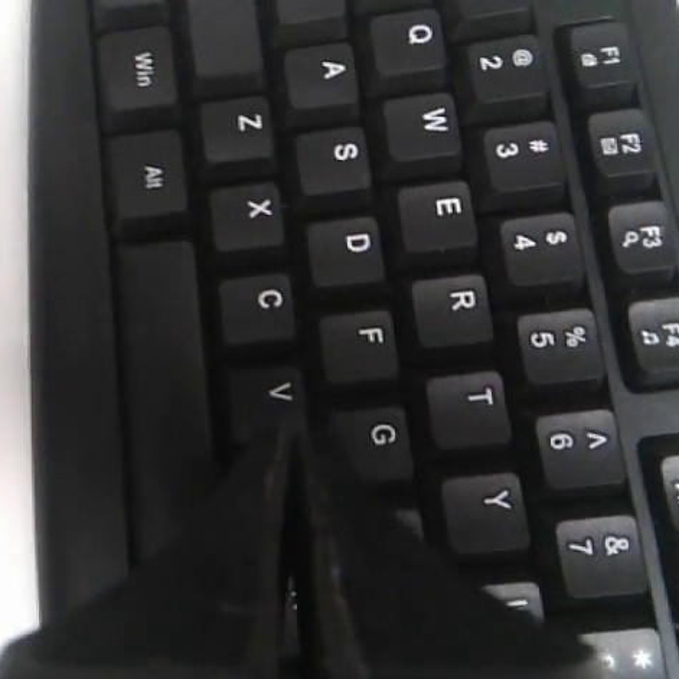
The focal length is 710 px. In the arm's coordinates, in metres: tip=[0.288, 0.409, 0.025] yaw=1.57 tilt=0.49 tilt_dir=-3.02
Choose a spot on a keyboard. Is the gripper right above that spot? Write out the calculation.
Keyboard: at (443, 208)
Where the gripper would land: (296, 503)
Error right in the image: about 0.029 m
Error up in the image: about 0.059 m
Image right, in the arm's axes = (cos(yaw), sin(yaw)) = (cos(1.57), sin(1.57)) = (0.001, 1.000)
Image up, in the arm's axes = (-sin(yaw), cos(yaw)) = (-1.000, 0.001)
Move = error right * image right + error up * image up = 0.029 * (0.001, 1.000) + 0.059 * (-1.000, 0.001) = (-0.059, 0.029) m
New position = tip + move = (0.288, 0.409) + (-0.059, 0.029) = (0.229, 0.438) m
Distance to move = sqrt((-0.059)^2 + 0.029^2) = 0.066 m
Lined up (within 0.02 m)? 0.066 >= 0.02, so no
